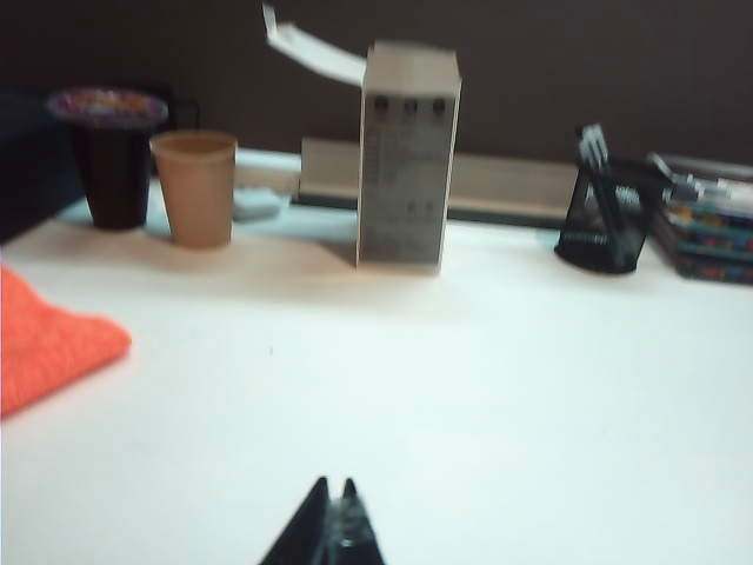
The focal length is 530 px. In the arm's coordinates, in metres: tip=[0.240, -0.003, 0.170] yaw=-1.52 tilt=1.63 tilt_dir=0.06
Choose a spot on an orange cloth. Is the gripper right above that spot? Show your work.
Orange cloth: pixel (46, 347)
Where the gripper would land: below the picture
Gap right in the picture: about -0.193 m
Gap up in the picture: about 0.205 m
Picture right, in the arm's axes = (cos(yaw), sin(yaw)) = (cos(-1.52), sin(-1.52)) = (0.051, -0.999)
Picture up, in the arm's axes = (-sin(yaw), cos(yaw)) = (0.999, 0.051)
Move = gap right * picture right + gap up * picture up = -0.193 * (0.051, -0.999) + 0.205 * (0.999, 0.051) = (0.195, 0.203) m
Target = tip + move = (0.240, -0.003) + (0.195, 0.203) = (0.435, 0.200) m
Distance to move = sqrt(0.195^2 + 0.203^2) = 0.281 m
Lined up (within 0.02 m)? 0.281 >= 0.02, so no
